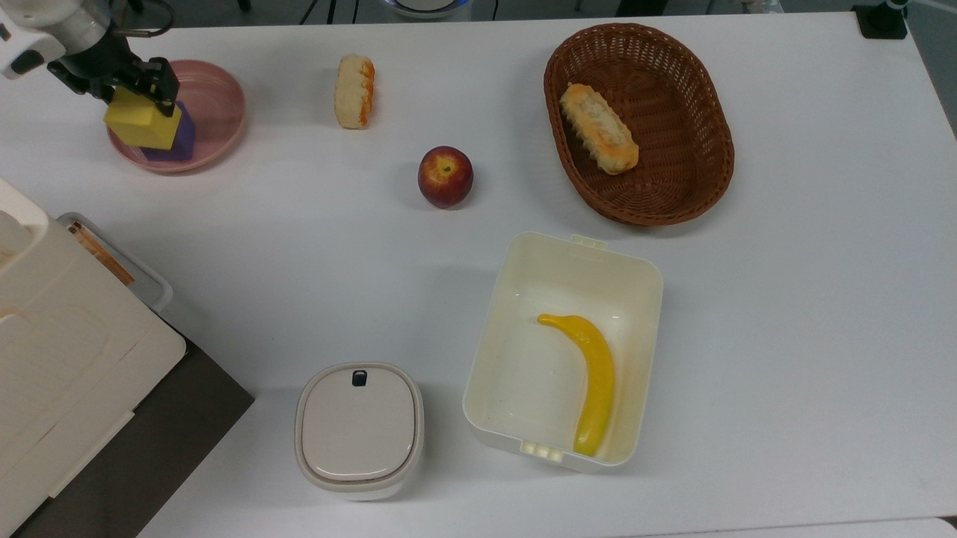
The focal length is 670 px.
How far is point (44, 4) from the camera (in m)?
0.645
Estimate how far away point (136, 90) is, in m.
0.817
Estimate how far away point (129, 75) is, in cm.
79.5
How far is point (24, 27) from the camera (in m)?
0.666
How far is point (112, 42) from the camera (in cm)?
74.2
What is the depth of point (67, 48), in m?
0.699
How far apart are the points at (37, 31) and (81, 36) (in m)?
0.039
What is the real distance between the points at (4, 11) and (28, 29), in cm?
2.4
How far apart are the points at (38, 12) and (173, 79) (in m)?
0.184
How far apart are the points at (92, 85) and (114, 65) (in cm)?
7.9
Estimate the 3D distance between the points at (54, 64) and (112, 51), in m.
0.105
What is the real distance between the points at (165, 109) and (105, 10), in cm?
16.8
